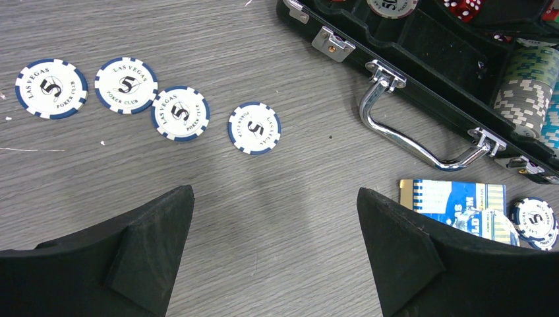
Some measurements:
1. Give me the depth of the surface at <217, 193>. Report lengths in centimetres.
20.6 cm
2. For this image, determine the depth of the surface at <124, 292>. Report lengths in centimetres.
8.5 cm
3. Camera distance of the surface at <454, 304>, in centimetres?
6.9 cm
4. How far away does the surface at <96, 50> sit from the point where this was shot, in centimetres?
19.5 cm
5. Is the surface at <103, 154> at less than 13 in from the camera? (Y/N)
Y
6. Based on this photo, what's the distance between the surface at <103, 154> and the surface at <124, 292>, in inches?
5.3 in
